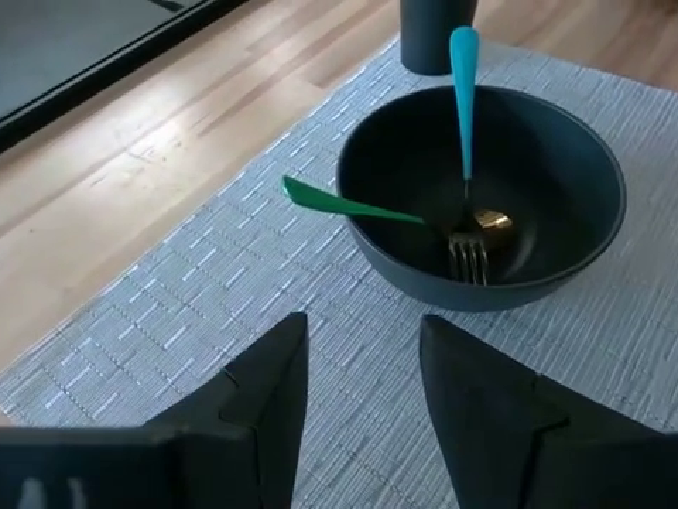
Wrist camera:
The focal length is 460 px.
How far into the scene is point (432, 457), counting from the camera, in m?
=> Roughly 0.239 m from the viewpoint.
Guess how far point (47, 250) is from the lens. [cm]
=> The depth is 33.8 cm.
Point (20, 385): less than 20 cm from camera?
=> no
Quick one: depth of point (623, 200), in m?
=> Its depth is about 0.232 m.
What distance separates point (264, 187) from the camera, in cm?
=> 35.9 cm, roughly.
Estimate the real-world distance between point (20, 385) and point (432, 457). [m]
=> Around 0.252 m, point to point.
